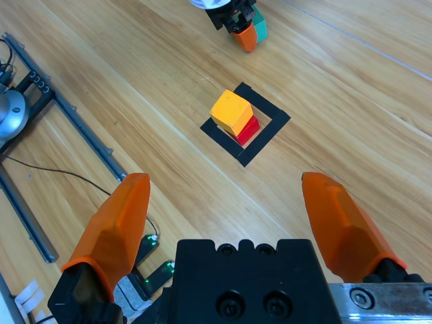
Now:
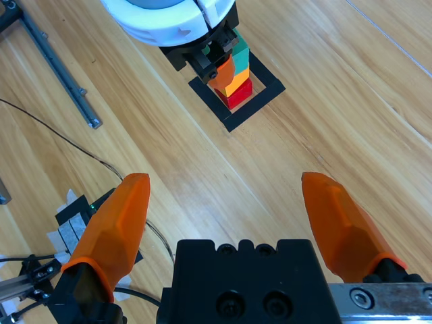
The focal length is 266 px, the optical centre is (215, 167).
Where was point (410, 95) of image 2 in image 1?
[416, 102]
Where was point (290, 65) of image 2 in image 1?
[291, 95]
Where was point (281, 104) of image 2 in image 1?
[289, 133]
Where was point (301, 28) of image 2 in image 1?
[295, 59]
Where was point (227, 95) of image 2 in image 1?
[236, 134]
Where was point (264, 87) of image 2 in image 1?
[270, 119]
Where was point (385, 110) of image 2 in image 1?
[393, 121]
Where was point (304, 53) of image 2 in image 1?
[303, 82]
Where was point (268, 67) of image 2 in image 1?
[271, 101]
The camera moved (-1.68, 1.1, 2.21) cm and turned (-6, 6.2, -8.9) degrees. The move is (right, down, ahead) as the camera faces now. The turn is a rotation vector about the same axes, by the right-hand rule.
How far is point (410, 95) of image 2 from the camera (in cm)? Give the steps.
Same point in image 1: (416, 102)
Lens distortion: small
Corrected for the turn = (416, 102) rotated by (6, -6.2, 8.9) degrees = (387, 106)
Shift in x = 387 - 410 = -23 px
Pixels from centre = 387 - 215 = 172 px
Depth = (focal length * move right - pixels from centre * move ahead) / shift = (266 * (-1.68) - 172 * 2.21) / (-23) = (-446.88 - 380.12) / (-23) = -827 / (-23) = 36.0 cm
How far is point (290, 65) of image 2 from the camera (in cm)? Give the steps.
Same point in image 1: (291, 95)
Lens distortion: small
Corrected for the turn = (291, 95) rotated by (6, -6.2, 8.9) degrees = (275, 77)
Shift in x = 275 - 290 = -15 px
Pixels from centre = 275 - 215 = 60 px
Depth = (focal length * move right - pixels from centre * move ahead) / shift = (266 * (-1.68) - 60 * 2.21) / (-15) = (-446.88 - 132.6) / (-15) = -579.48 / (-15) = 38.6 cm
